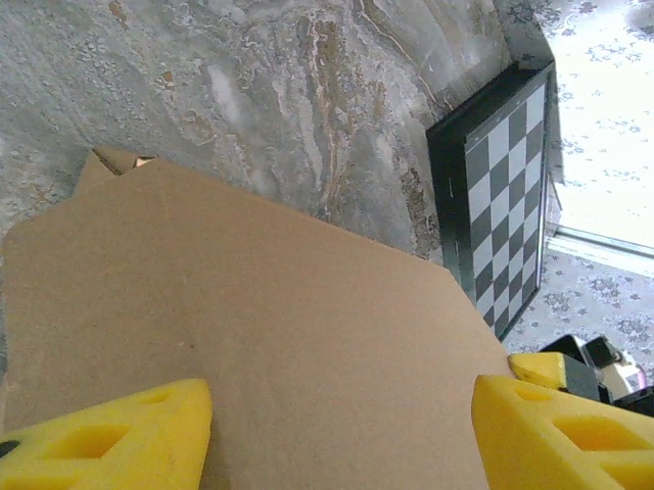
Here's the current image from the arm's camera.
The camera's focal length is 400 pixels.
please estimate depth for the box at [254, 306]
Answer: Looks like 0.126 metres.
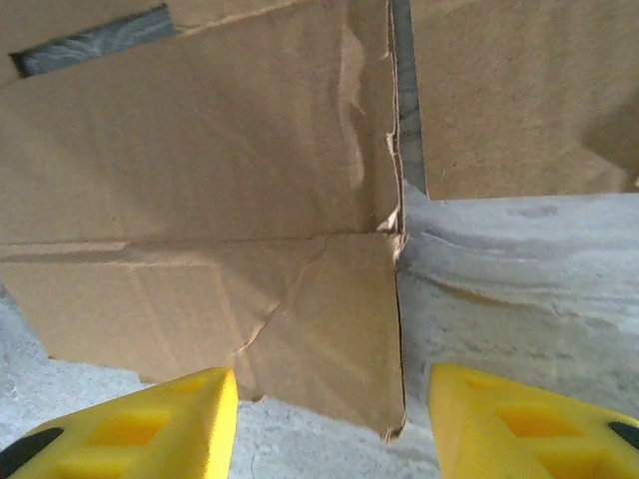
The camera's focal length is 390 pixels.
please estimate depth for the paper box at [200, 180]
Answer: Looks like 0.105 metres.
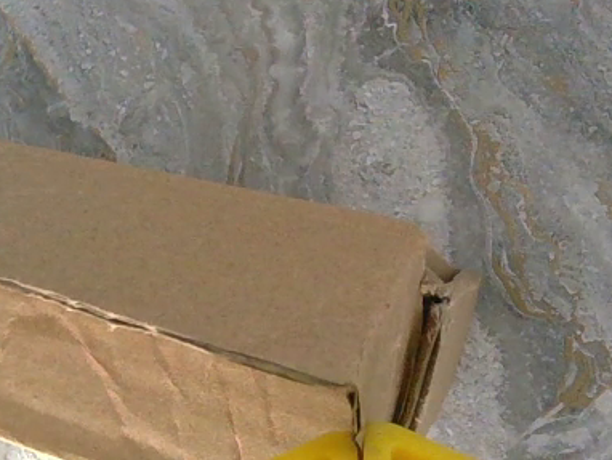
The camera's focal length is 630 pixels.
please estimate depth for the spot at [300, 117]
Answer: Looks like 0.291 metres.
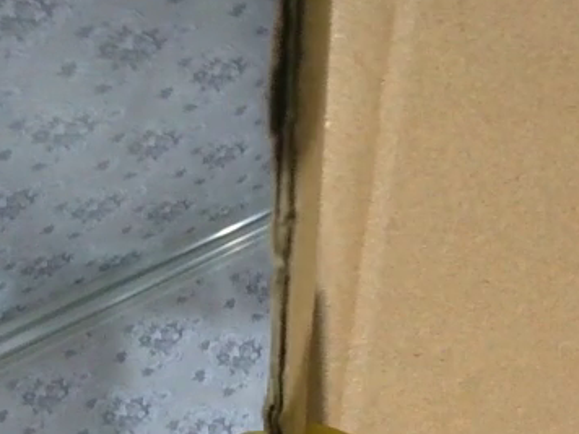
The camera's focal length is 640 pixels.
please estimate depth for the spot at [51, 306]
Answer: Looks like 0.663 metres.
